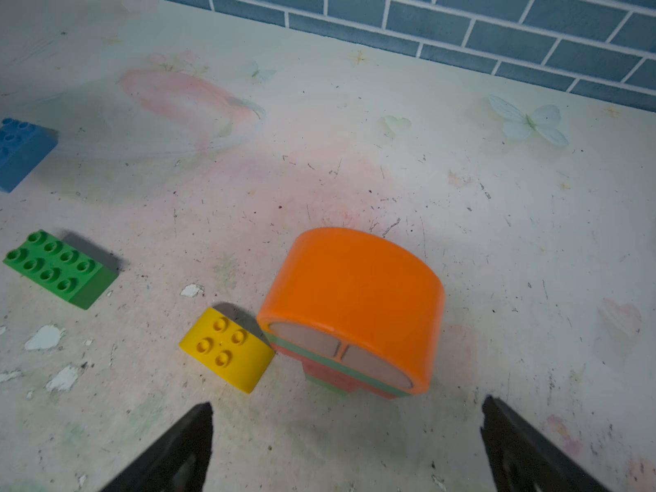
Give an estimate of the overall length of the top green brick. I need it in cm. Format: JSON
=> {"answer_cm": 6.9}
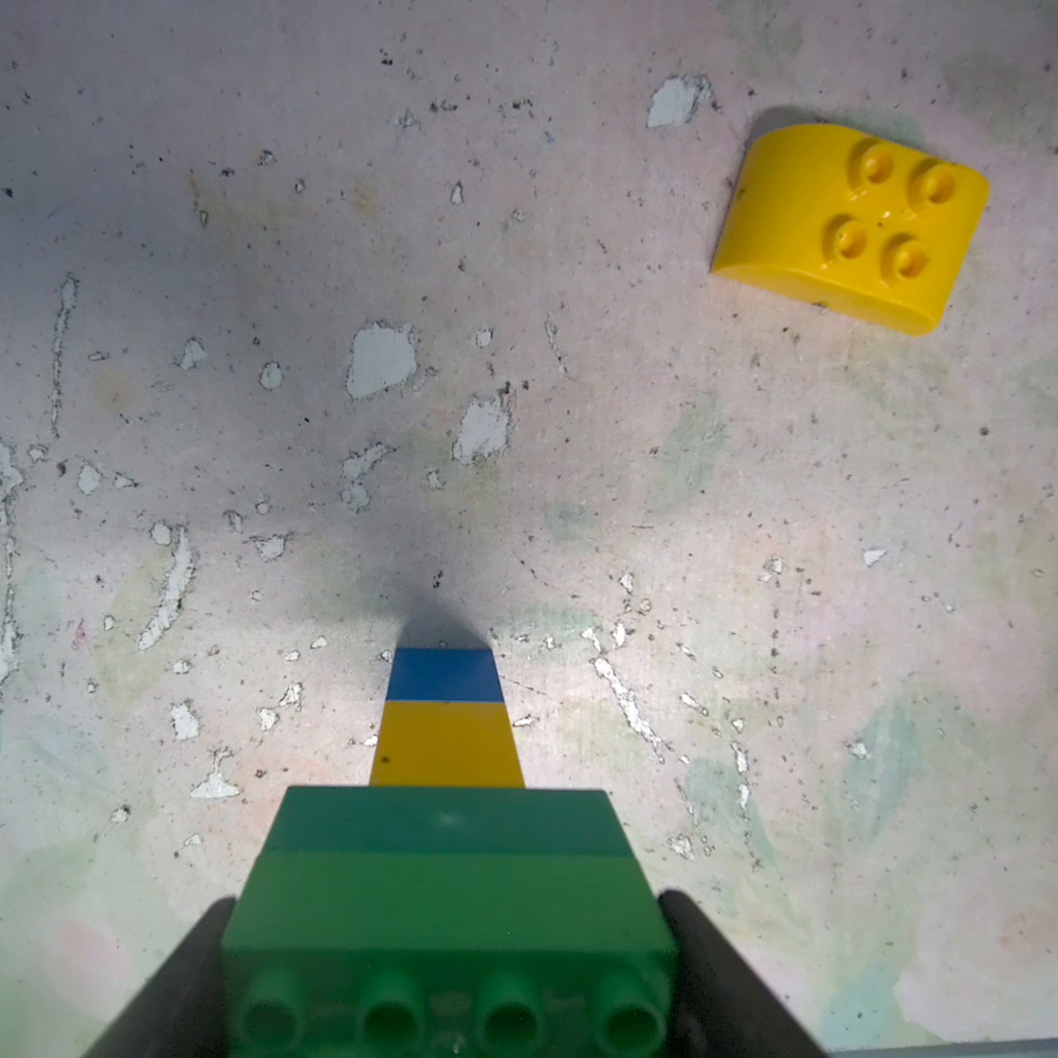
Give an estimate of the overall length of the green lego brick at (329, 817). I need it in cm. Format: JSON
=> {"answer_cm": 5.0}
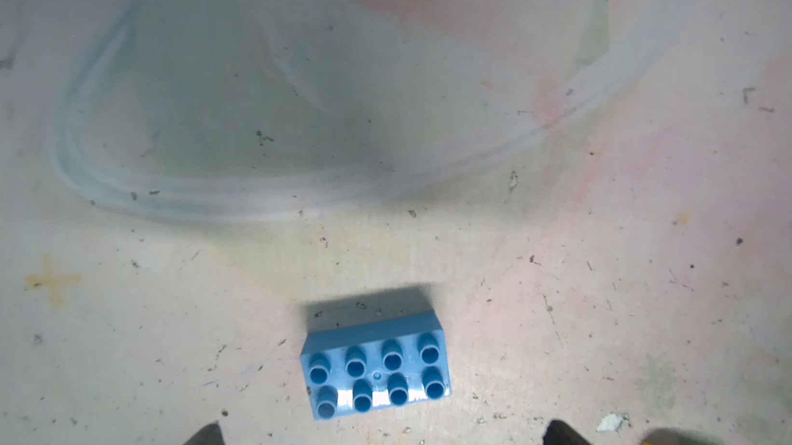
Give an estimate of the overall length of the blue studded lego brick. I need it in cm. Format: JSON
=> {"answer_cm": 6.2}
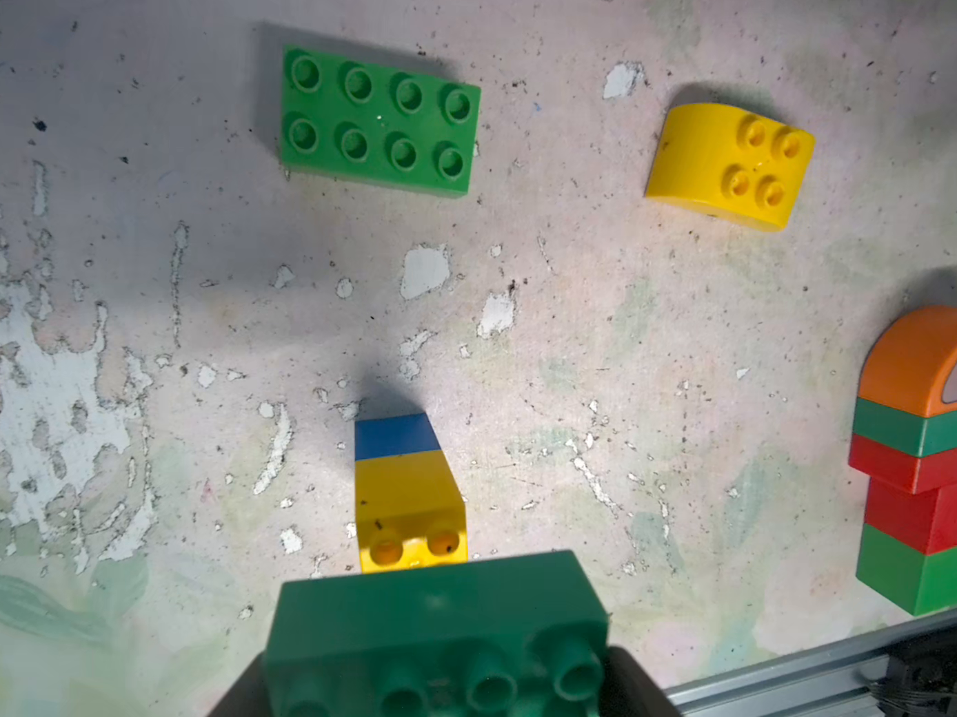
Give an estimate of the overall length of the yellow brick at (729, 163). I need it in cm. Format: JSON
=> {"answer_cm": 5.8}
